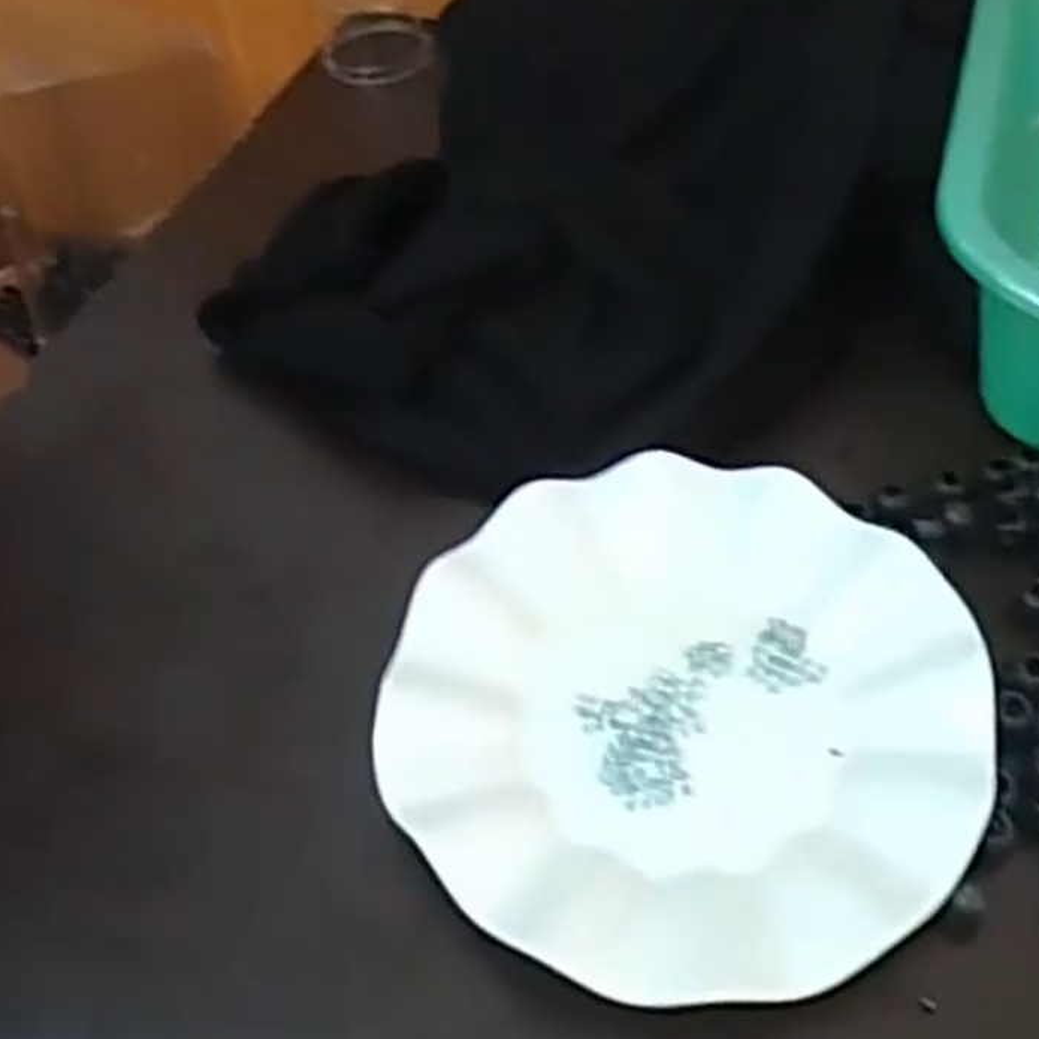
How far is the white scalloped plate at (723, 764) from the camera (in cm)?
38.0
